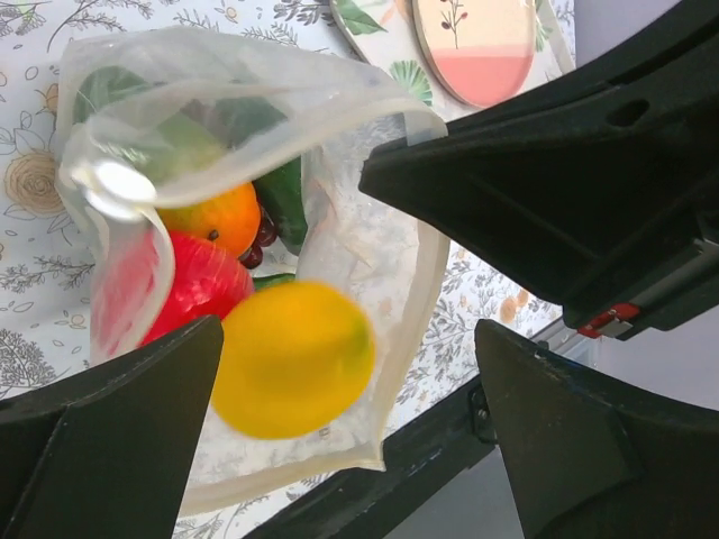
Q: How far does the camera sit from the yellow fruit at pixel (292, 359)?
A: 0.178 metres.
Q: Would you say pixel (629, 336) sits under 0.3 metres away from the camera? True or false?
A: True.
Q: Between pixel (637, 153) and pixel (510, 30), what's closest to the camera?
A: Pixel (637, 153).
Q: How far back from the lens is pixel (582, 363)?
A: 0.810 metres.
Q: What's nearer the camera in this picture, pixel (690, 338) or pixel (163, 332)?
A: Pixel (163, 332).
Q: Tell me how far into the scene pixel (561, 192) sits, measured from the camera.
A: 0.131 metres.
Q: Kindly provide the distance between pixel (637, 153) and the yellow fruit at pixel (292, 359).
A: 0.135 metres.
